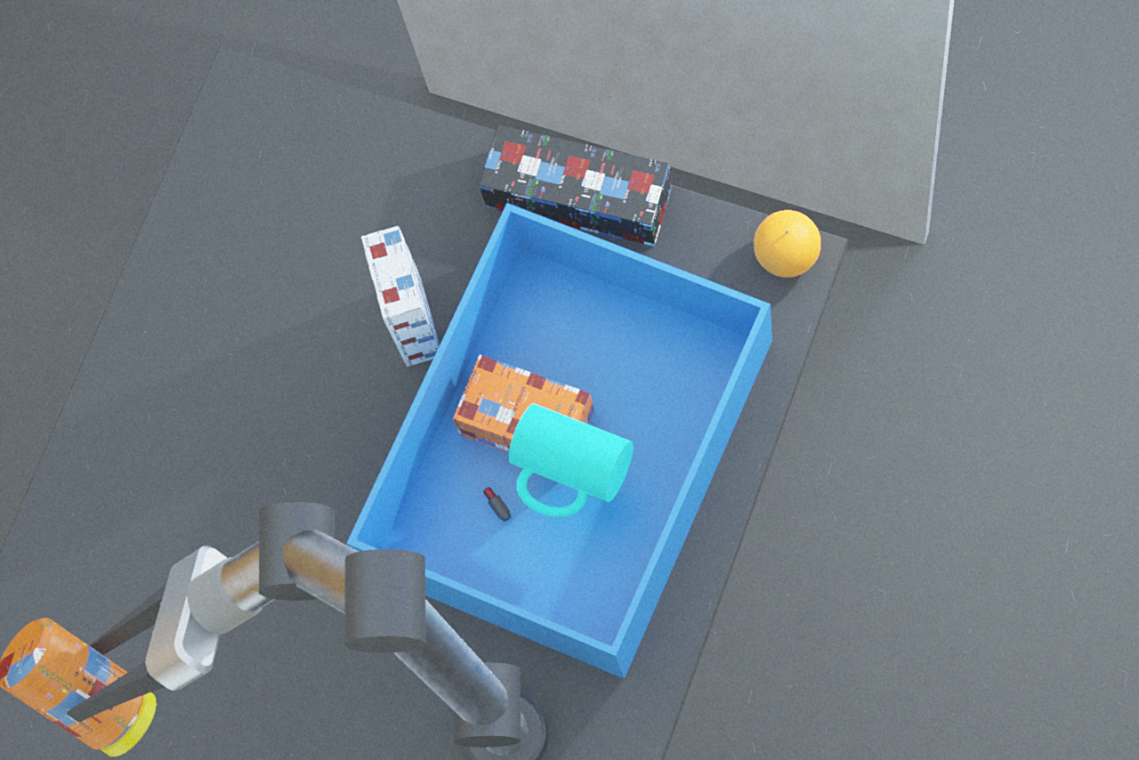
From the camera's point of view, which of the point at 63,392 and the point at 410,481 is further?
the point at 63,392

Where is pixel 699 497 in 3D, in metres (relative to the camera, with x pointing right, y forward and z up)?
(0.137, 2.778, -0.123)

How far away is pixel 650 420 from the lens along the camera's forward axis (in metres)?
2.832

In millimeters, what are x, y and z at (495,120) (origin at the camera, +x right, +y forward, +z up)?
(-110, 3926, 385)

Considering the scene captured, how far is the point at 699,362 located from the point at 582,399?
149 millimetres

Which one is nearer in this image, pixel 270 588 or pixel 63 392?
pixel 270 588

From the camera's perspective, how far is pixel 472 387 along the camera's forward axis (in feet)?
9.166

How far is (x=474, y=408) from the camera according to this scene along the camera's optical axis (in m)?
2.786

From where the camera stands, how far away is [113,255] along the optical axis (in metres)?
3.917

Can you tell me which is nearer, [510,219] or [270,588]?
[270,588]

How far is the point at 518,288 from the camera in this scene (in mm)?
2890

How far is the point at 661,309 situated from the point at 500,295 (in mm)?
177

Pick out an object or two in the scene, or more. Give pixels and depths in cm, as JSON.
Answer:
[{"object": "box", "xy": [400, 295], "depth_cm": 272.9}, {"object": "mug", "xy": [568, 457], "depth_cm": 269.1}]

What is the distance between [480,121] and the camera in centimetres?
392.8

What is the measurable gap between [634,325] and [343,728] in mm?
533

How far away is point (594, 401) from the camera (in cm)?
284.4

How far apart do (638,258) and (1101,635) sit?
3.856ft

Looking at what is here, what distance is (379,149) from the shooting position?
295.8cm
